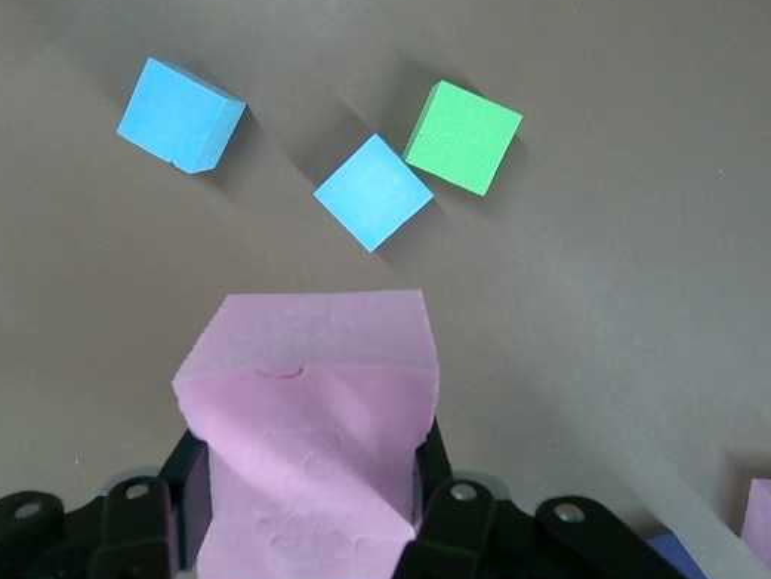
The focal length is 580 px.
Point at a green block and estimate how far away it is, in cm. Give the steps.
Pixel: (462, 134)
Endpoints: (418, 118), (502, 156)
Apparent size = √((502 - 418)² + (156 - 118)²) = 92 px
Real size ≈ 6.2 cm
Depth = focal length · real size / apparent size = 580 · 6.2 / 92 = 39.1 cm
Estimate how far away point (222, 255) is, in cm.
48.1
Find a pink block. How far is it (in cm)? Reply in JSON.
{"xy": [308, 393], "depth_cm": 13.0}
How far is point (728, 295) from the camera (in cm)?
46.4
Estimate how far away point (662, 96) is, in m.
0.43
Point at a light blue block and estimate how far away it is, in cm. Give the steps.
Pixel: (373, 193)
Endpoints: (343, 225), (405, 163)
Apparent size = √((405 - 343)² + (225 - 163)²) = 88 px
Real size ≈ 6.1 cm
Depth = focal length · real size / apparent size = 580 · 6.1 / 88 = 40.2 cm
